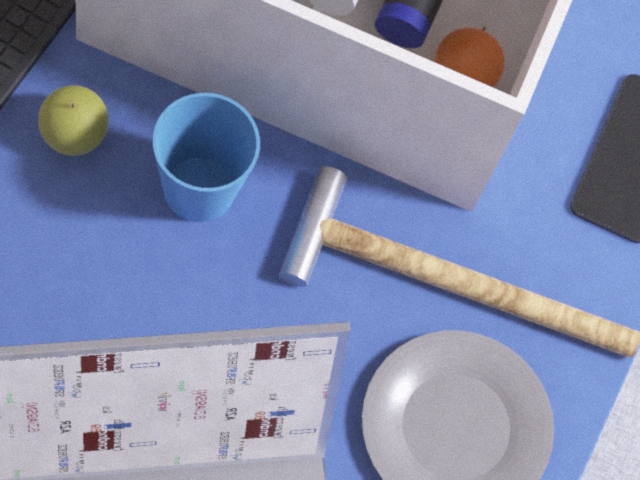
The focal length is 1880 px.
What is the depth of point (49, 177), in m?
1.691
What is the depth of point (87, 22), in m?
1.700
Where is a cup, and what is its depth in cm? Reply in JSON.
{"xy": [204, 154], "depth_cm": 170.4}
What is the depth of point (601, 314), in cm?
170.7
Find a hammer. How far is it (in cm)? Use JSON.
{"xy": [434, 271], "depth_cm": 167.6}
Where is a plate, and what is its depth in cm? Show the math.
Position in the image: (457, 412)
Edges: (363, 405), (549, 405)
Span in pixels = 549 − 363 = 186 px
Physical span ≈ 16.6 cm
Depth = focal length × physical span ÷ span in pixels = 1880 × 16.6 ÷ 186 = 167.8 cm
